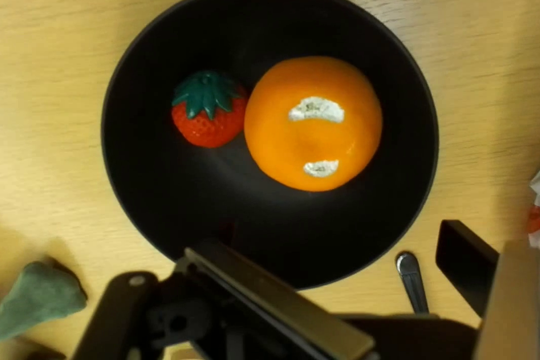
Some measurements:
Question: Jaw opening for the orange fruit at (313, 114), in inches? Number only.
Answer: 2.8

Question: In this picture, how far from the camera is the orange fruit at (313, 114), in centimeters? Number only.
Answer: 18.0

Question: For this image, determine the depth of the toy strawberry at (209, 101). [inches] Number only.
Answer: 8.2

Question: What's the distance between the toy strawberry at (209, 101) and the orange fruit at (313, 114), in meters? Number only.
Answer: 0.063

